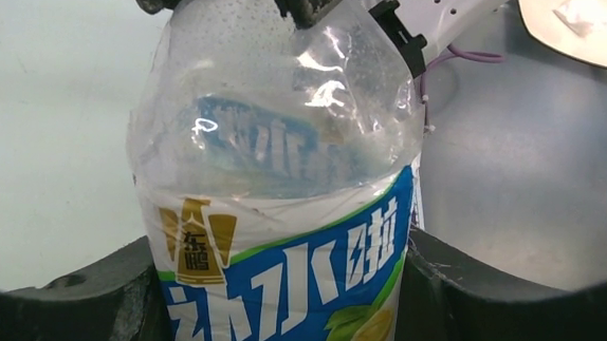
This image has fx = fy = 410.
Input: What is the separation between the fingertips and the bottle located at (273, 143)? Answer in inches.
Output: Around 2.9 in to the bottle located at (273, 143).
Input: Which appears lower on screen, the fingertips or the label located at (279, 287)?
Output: In the 2D image, the label located at (279, 287) appears lower than the fingertips.
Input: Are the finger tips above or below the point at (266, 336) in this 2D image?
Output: In the 2D image, the finger tips are above the point at (266, 336).
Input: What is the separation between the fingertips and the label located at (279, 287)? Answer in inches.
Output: Around 2.8 in to the label located at (279, 287).
